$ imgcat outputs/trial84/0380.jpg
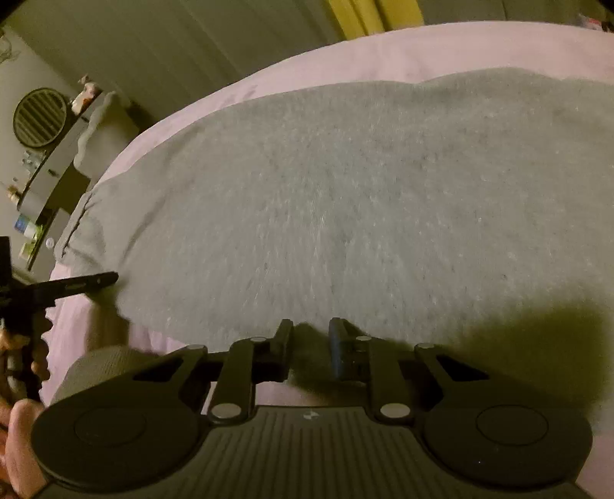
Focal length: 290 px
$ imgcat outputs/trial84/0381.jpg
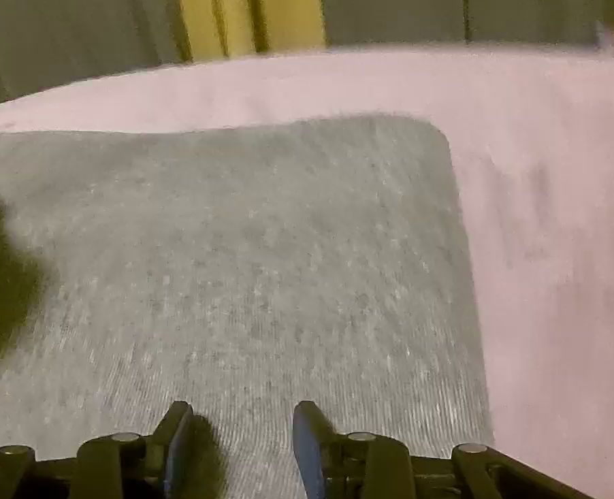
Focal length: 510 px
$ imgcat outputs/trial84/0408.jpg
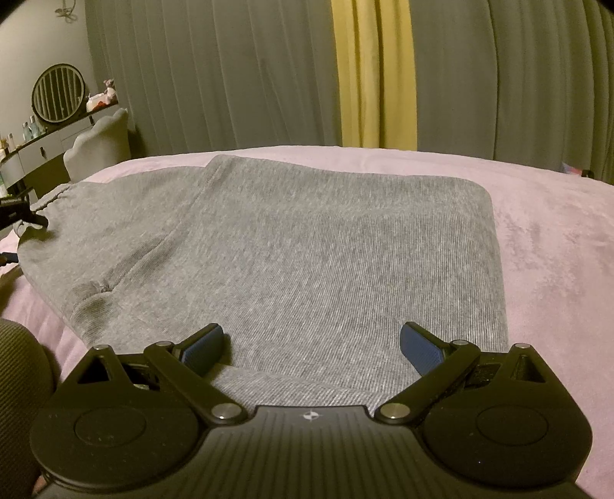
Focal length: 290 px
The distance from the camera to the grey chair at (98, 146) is 119 cm.
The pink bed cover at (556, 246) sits 19 cm from the camera.
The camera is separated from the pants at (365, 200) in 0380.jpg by 15 cm.
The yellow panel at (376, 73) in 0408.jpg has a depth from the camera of 93 cm.
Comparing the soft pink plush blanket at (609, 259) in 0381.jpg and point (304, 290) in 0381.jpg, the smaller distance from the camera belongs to point (304, 290) in 0381.jpg.
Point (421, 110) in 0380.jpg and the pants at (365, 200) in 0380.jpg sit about 7 cm from each other.
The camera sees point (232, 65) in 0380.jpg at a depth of 107 cm.
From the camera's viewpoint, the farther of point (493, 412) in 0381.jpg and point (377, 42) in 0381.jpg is point (377, 42) in 0381.jpg.
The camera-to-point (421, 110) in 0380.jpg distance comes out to 15 cm.
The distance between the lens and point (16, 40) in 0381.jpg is 111 cm.
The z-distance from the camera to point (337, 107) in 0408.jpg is 109 cm.
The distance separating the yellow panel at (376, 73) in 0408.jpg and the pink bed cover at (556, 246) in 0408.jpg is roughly 104 cm.
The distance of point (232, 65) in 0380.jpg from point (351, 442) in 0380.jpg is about 144 cm.
